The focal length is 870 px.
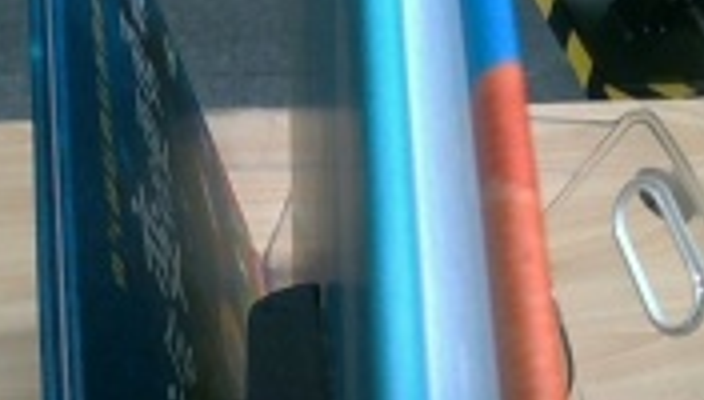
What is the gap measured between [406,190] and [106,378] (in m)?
0.094

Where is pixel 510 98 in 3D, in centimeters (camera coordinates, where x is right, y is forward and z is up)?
(1.3, 7.5, 0.8)

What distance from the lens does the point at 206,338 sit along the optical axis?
0.241 meters

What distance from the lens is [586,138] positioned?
2.094ft

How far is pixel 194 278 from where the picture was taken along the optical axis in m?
0.245

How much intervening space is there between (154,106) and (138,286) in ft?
0.264

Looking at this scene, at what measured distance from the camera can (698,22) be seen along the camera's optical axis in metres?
1.813

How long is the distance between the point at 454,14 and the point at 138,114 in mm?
162

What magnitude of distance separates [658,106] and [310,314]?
631 millimetres

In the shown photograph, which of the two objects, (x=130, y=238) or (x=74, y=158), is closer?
(x=74, y=158)

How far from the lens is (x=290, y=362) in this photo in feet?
0.296

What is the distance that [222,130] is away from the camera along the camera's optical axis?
53.6 cm

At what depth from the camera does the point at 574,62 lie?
1.705 meters

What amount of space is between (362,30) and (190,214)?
19.3cm

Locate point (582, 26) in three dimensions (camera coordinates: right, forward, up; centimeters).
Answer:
(42.2, 170.8, 31.7)

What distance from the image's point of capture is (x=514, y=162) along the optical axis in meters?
0.072

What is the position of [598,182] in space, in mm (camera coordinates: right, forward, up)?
(122, 451, 7)

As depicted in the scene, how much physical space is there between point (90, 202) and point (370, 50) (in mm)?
103

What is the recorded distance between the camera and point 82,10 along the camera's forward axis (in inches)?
7.76
